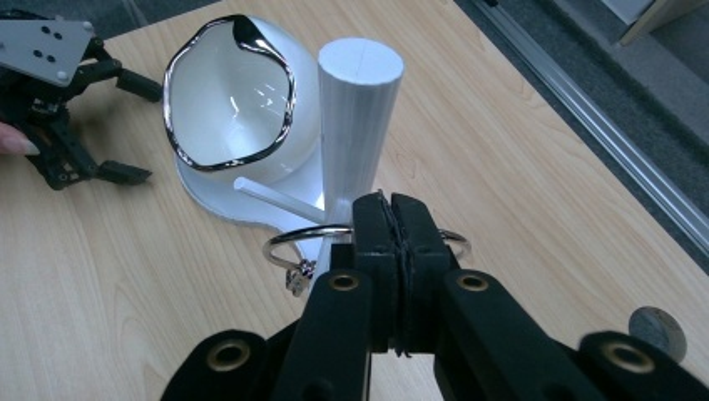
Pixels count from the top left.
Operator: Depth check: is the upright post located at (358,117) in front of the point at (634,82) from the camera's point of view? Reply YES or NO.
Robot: YES
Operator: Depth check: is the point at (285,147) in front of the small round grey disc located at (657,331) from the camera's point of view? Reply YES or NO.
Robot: YES
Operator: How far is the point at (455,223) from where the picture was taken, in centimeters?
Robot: 34.6 centimeters
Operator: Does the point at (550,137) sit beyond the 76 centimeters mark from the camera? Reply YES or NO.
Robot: NO
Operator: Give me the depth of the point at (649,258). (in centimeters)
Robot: 34.4 centimeters
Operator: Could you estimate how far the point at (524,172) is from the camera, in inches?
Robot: 14.6 inches
